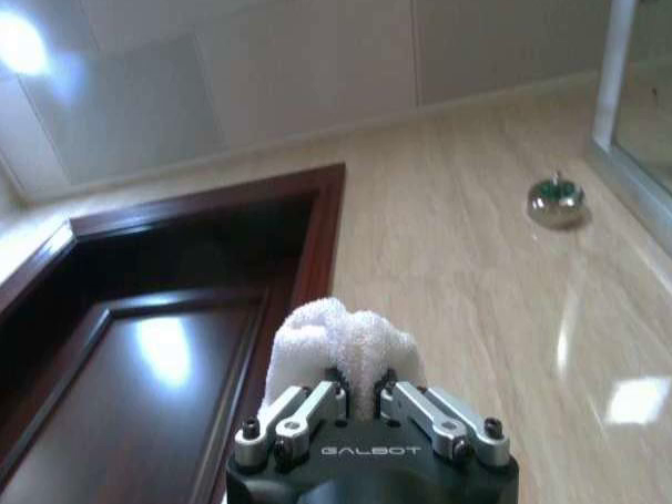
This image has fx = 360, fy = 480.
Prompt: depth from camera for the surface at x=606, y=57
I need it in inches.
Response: 25.7 inches

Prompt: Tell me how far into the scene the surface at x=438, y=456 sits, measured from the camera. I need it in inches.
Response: 4.9 inches

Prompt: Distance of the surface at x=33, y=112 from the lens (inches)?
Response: 47.5 inches

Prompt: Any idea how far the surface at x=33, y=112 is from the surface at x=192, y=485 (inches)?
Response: 46.6 inches

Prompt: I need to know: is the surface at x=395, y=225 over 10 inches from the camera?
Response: yep

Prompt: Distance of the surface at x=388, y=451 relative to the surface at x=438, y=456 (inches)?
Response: 0.7 inches

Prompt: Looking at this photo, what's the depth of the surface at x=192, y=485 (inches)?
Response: 21.8 inches

